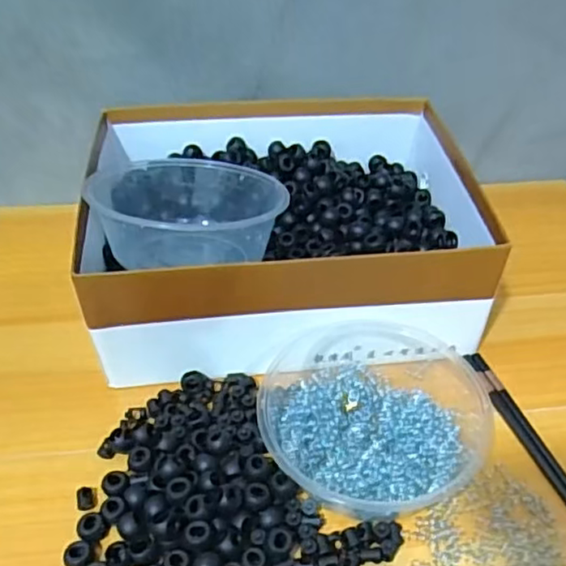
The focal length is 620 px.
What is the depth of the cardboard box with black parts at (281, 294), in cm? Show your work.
Opposite edges: (72, 280), (507, 236)
Real size: about 36.0 cm
Size in the image = sqrt((507 - 72)^2 + (280 - 236)^2) = 437 px
Depth = focal length * real size / size in the image = 620 * 36.0 / 437 = 51.1 cm
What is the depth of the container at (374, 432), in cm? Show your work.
Opposite edges: (257, 420), (493, 420)
Real size: about 16.0 cm
Size in the image = 493 - 257 = 236 px
Depth = focal length * real size / size in the image = 620 * 16.0 / 236 = 42.0 cm
